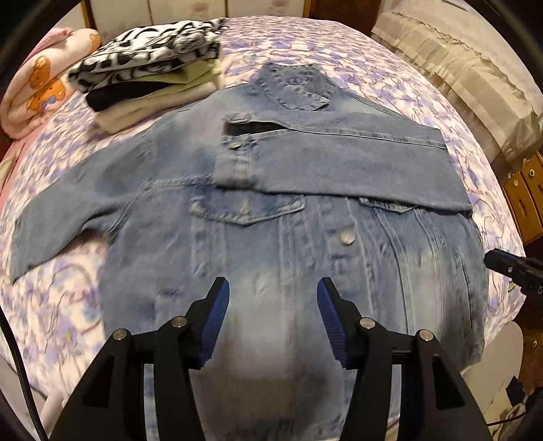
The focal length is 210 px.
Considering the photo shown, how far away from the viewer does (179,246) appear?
0.660 feet

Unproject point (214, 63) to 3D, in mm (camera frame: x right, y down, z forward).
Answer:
(-104, -308, 285)

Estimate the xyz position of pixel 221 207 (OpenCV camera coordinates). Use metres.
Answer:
(-0.054, -0.025, 0.223)

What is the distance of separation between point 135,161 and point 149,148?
2.7 cm

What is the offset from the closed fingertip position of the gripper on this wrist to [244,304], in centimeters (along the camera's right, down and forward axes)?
(-2.3, 3.2, 5.0)

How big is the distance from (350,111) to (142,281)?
407 mm

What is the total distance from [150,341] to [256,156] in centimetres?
23.8

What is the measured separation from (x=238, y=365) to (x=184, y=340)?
0.401ft

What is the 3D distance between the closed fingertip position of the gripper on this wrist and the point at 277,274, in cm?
6.4

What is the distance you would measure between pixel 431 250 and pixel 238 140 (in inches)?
11.61

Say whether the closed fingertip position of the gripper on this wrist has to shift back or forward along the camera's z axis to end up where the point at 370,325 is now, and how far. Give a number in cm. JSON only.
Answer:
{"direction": "back", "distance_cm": 6.0}

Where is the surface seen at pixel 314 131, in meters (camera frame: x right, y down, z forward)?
(0.066, -0.149, 0.286)

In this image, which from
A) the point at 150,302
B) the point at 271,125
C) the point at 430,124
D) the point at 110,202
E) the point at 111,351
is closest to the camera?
the point at 111,351

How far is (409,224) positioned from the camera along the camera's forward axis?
225 millimetres

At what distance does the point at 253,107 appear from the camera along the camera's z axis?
30.0cm

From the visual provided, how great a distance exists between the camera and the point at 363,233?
21.6 centimetres

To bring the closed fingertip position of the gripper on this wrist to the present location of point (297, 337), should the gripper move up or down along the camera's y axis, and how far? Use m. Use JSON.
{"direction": "down", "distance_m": 0.062}

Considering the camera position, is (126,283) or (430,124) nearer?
(126,283)

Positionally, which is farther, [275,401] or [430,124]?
[430,124]

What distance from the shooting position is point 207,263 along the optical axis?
0.195m

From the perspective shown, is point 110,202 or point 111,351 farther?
point 110,202

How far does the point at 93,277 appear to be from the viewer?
0.184 metres

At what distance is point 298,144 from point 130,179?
0.775 ft

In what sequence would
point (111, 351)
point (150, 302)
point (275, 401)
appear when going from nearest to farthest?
point (111, 351) < point (275, 401) < point (150, 302)

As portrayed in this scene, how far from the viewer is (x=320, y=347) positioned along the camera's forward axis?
0.168 meters

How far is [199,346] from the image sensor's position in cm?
6.7

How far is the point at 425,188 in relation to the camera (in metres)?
0.253
